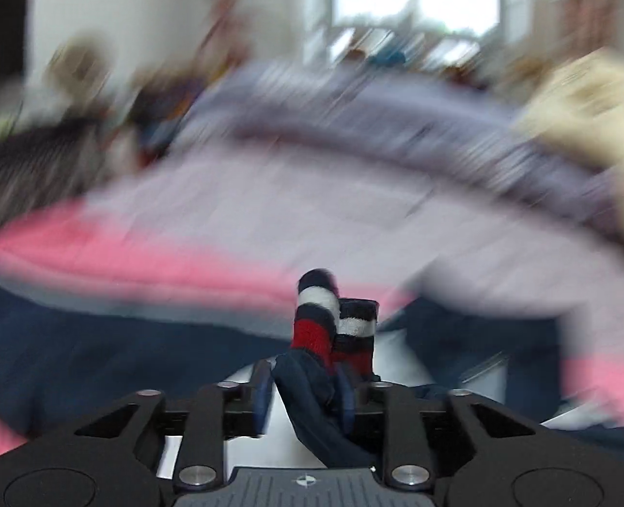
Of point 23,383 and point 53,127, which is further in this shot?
point 53,127

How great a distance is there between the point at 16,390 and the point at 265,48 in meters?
2.440

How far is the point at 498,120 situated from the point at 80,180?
1.527m

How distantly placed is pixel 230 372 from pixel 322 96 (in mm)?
708

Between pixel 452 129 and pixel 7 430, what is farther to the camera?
pixel 452 129

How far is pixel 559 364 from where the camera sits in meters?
0.223

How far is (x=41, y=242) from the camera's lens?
0.420 metres

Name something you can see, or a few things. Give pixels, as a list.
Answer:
- striped knit cuff (335, 324)

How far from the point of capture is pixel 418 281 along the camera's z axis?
39.8 cm

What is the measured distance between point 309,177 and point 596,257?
0.560 m

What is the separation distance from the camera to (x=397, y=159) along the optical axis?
73.9cm

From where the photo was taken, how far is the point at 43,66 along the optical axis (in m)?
1.195

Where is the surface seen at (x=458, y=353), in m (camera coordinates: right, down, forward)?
(0.116, 0.077, 0.263)

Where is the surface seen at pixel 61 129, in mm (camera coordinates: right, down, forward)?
(-1006, -528, 1165)

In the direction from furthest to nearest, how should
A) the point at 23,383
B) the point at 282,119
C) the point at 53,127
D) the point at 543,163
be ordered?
1. the point at 53,127
2. the point at 282,119
3. the point at 543,163
4. the point at 23,383

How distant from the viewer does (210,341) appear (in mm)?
264

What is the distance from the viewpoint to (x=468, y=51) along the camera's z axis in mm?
1903

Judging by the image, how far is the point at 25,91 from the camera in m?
1.142
